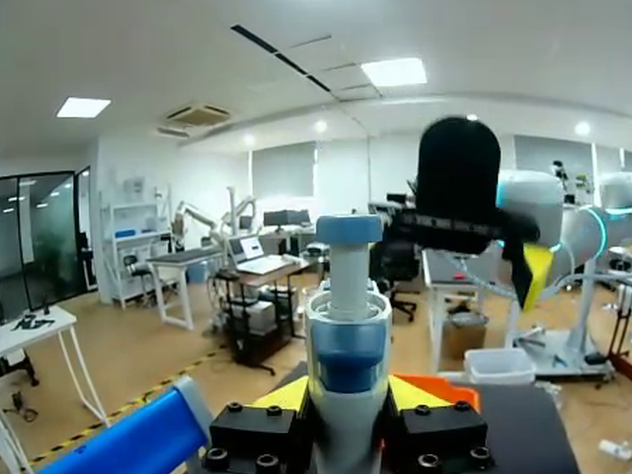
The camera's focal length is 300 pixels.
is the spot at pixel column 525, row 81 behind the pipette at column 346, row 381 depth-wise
Yep.
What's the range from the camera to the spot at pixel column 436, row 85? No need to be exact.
From the viewpoint of this photo, the spot at pixel column 436, row 85 is 298 centimeters away.
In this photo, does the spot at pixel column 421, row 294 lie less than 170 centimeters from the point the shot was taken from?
Nope.
